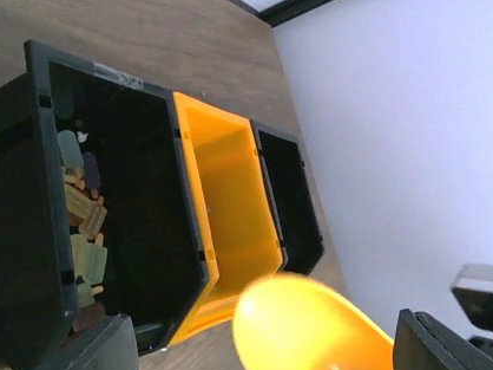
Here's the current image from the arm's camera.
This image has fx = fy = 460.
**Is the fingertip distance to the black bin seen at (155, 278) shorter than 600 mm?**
yes

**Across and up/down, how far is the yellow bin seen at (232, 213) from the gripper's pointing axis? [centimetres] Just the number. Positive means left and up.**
(3.0, -14.9)

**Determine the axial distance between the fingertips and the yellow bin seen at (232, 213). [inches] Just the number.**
12.3

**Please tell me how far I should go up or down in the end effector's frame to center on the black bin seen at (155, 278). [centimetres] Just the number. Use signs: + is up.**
-13.4

